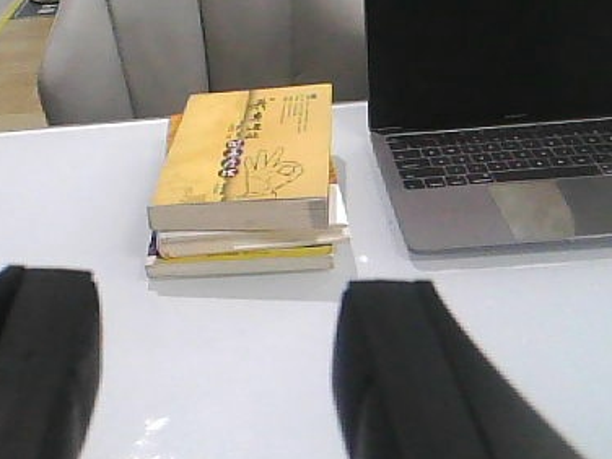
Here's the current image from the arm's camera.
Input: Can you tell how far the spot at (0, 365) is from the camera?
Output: ~9.2 centimeters
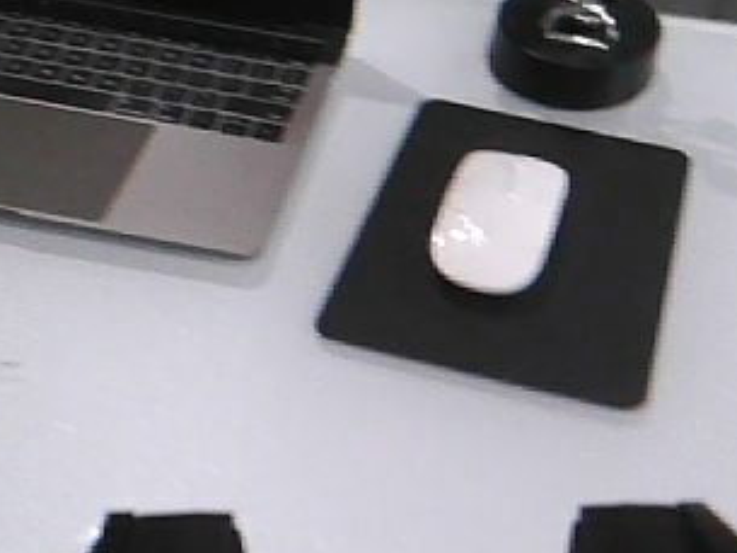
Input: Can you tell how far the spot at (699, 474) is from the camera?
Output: ~52.8 centimeters
